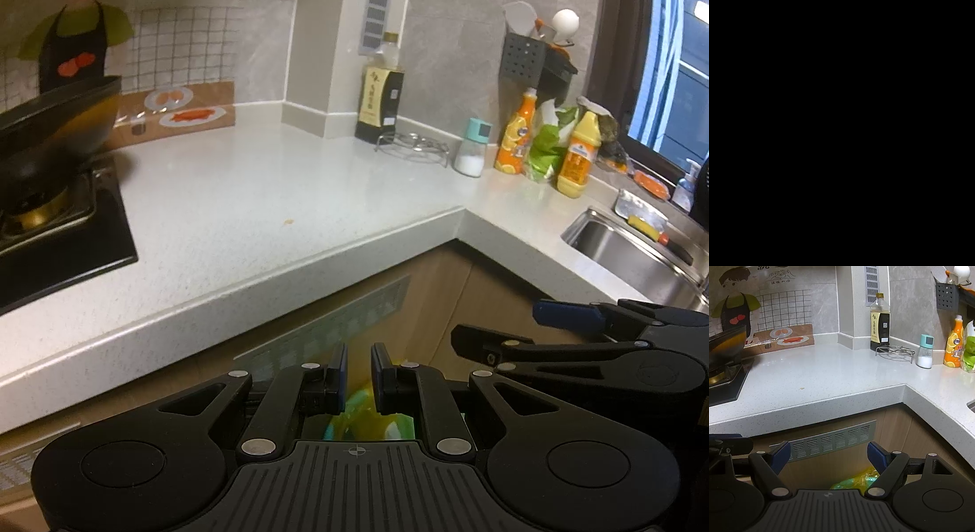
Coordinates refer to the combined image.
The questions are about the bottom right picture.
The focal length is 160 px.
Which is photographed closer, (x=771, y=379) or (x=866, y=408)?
(x=866, y=408)

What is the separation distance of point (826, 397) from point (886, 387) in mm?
157

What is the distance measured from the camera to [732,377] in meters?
0.46

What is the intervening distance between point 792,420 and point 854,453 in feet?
0.86

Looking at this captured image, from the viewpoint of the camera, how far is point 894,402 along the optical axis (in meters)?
0.43

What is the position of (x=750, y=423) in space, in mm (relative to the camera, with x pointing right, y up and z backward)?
(-192, -50, -304)

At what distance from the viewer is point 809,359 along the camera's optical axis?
613 mm

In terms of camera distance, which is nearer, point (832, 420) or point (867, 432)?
point (832, 420)

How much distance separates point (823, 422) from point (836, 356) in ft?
1.09

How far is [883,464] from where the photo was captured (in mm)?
97

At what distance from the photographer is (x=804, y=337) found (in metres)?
0.81

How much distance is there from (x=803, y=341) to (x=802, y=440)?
23.41 inches

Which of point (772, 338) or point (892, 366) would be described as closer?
point (892, 366)

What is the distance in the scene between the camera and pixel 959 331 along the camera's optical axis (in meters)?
0.50

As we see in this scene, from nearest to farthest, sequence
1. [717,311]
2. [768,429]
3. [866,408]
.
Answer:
[768,429] → [866,408] → [717,311]

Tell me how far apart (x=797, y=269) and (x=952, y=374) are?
855 mm

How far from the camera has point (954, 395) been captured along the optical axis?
1.210 feet

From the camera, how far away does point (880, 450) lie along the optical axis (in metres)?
0.11

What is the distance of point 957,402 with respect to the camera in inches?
13.25

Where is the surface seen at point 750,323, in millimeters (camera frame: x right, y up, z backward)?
(-453, 392, -673)

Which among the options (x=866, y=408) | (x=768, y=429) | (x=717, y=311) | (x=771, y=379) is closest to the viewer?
(x=768, y=429)

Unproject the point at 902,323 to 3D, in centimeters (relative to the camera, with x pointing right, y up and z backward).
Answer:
(28.0, 34.3, -64.8)

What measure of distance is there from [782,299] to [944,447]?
0.90 metres
